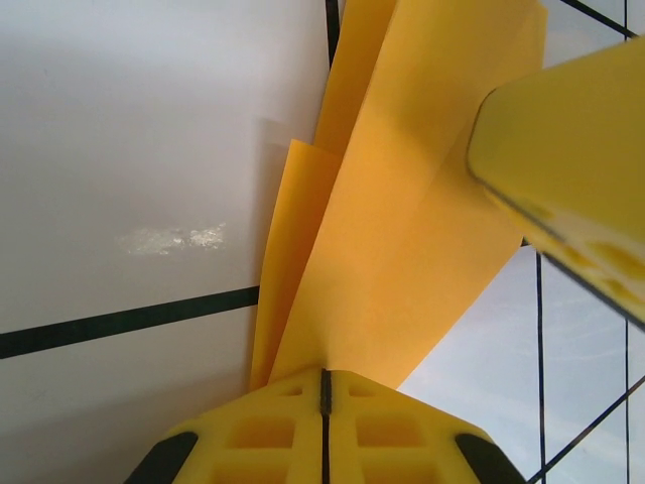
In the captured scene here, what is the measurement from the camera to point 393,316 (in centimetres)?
10.8

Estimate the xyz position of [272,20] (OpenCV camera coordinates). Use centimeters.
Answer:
(-1.1, -4.9, 8.8)

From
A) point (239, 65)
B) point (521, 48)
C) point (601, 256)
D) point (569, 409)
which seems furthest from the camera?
point (569, 409)

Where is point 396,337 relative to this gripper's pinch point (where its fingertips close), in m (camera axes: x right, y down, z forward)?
(0.019, -0.009, 0.016)

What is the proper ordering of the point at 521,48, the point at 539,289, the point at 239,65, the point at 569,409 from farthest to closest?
1. the point at 569,409
2. the point at 539,289
3. the point at 521,48
4. the point at 239,65

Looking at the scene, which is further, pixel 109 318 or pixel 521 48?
pixel 521 48

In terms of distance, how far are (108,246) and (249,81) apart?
0.044 meters

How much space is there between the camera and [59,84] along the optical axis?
2.56 inches

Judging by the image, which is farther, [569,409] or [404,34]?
[569,409]

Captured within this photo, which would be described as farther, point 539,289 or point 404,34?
point 539,289

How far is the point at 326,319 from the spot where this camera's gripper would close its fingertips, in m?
0.017

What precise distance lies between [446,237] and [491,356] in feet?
0.174

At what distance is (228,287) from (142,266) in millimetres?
18

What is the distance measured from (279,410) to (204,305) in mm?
26

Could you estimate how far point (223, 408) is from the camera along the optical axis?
72mm

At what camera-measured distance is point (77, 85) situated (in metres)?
0.067

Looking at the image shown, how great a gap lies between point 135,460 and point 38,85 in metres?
0.068

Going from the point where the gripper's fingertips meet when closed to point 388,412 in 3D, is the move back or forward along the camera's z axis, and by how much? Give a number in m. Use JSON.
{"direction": "back", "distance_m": 0.023}

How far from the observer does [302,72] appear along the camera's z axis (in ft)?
0.304

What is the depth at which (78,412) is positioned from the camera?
6.8 centimetres

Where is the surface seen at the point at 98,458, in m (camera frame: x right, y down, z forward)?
(-0.039, 0.038, 0.070)

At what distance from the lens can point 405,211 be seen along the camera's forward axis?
0.103 metres

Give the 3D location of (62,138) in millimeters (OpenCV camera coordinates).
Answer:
(-43, -18, 66)

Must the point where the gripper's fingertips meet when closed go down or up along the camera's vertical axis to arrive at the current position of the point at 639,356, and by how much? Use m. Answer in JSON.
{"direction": "down", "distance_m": 0.033}

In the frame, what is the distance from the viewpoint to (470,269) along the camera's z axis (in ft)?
0.423

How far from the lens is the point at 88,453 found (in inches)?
2.72
